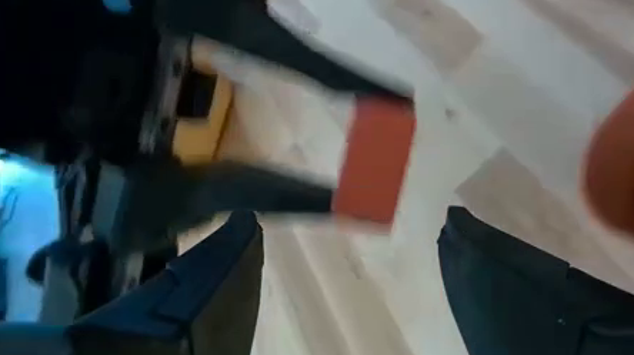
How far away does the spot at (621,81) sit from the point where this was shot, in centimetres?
approx. 26.9 cm

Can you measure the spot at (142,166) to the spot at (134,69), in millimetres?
approx. 32 mm

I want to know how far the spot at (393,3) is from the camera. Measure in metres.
approx. 0.402 m

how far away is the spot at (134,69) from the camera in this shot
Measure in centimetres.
approx. 14.9 cm

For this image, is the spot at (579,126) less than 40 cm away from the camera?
yes

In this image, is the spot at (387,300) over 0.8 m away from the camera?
no

